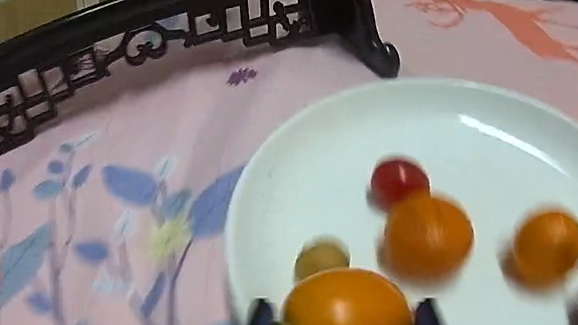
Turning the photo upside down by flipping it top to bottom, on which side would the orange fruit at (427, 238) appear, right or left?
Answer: Right.
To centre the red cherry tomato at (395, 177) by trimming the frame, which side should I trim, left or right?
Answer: Left.
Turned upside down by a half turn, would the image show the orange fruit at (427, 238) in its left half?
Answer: Yes.
